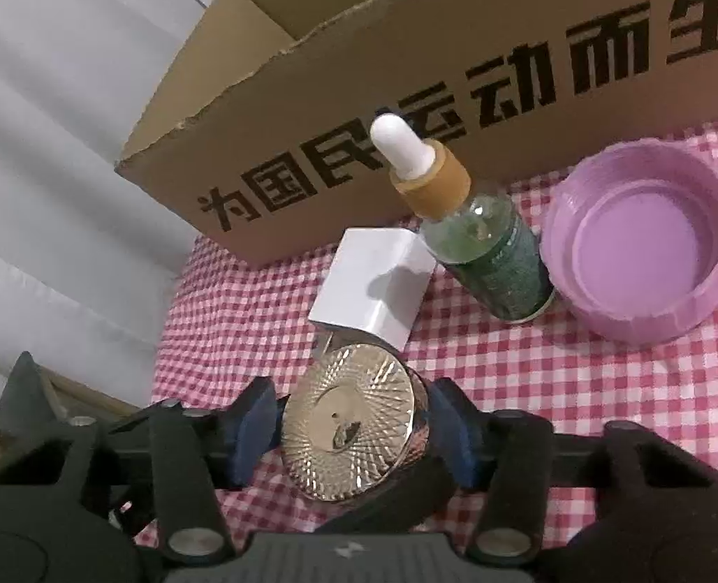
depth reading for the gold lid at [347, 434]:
15 centimetres
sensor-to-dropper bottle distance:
16 centimetres
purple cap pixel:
[644, 237]
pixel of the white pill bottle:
No white pill bottle visible
